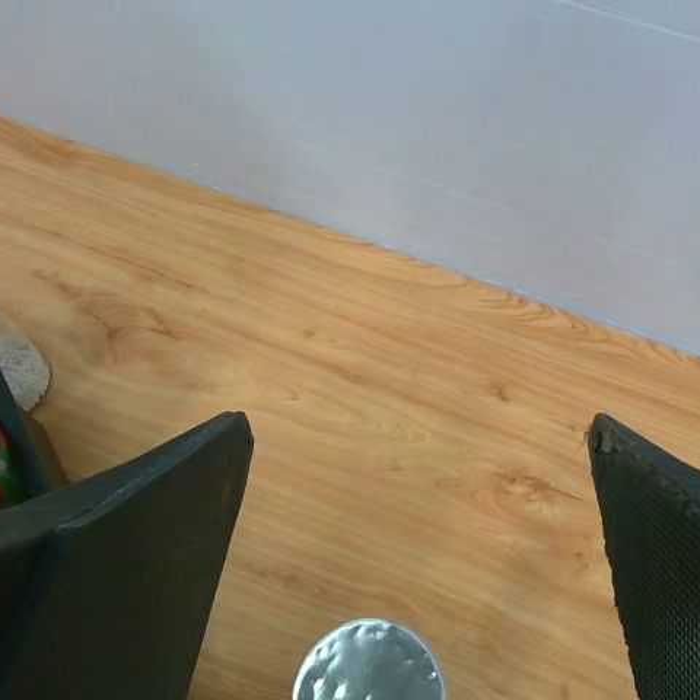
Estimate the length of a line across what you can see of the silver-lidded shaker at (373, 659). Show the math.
True span ≈ 4.9 cm
Endpoints: (304, 659), (436, 659)
Span in pixels = 436 - 304 = 132 px
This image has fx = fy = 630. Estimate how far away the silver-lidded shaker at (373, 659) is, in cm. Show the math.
Depth = focal length · true span / span in pixels = 630 · 4.9 / 132 = 23.4 cm
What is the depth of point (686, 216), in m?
0.385
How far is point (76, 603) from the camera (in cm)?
8.2
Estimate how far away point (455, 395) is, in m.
0.455
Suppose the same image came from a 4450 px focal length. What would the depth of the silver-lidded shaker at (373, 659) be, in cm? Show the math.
Depth = focal length · true span / span in pixels = 4450 · 4.9 / 132 = 165.2 cm
